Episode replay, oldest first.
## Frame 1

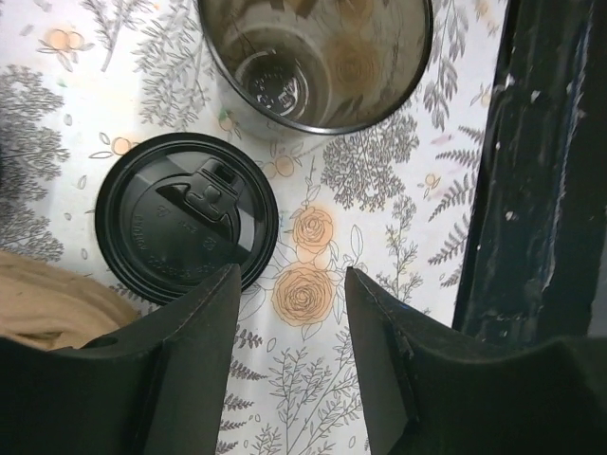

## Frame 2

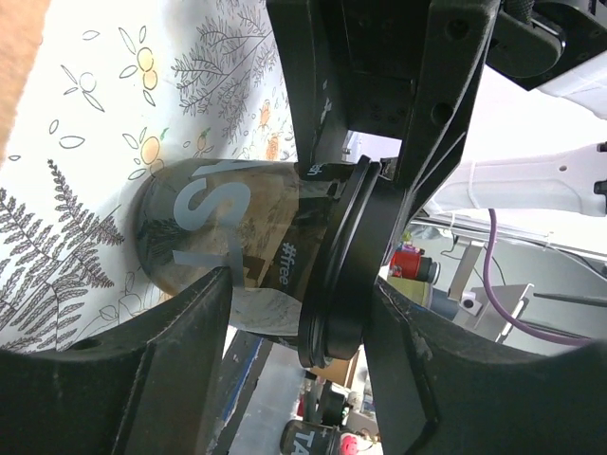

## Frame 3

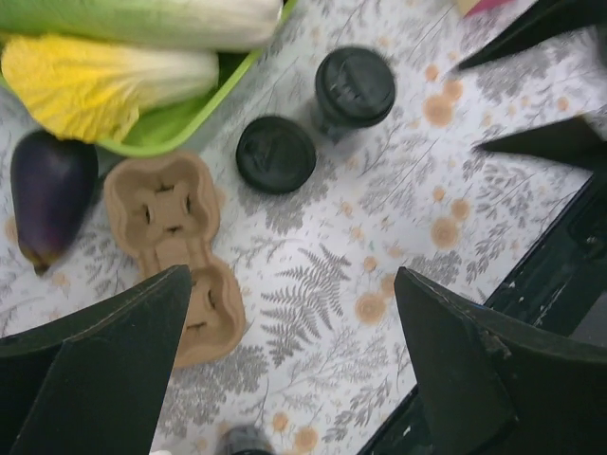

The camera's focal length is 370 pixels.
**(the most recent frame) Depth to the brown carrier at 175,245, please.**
37.0 cm

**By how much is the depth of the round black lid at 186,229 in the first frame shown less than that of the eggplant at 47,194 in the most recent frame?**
15.3 cm

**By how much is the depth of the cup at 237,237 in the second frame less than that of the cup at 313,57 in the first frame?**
8.6 cm

